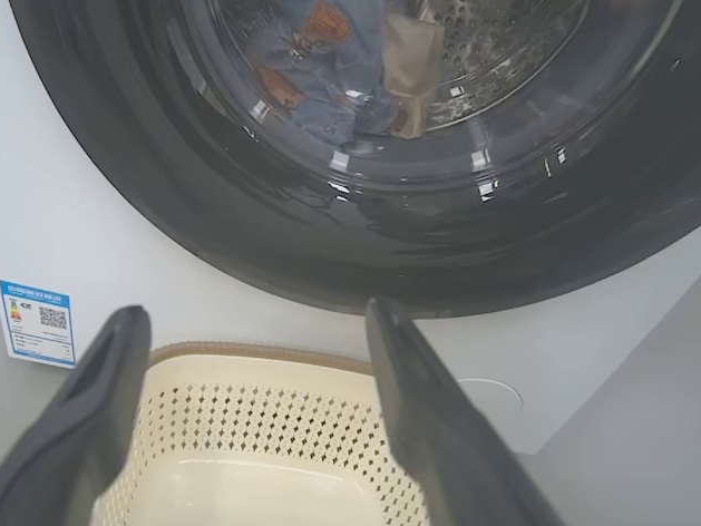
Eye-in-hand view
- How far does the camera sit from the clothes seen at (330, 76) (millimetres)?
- 403 millimetres
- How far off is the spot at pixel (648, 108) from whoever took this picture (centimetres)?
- 33.4 centimetres
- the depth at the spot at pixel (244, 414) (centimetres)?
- 50.7 centimetres
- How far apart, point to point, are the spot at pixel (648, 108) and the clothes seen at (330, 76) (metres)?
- 0.206 metres
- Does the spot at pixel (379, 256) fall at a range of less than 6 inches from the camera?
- No
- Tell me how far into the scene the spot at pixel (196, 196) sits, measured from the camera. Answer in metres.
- 0.354 metres
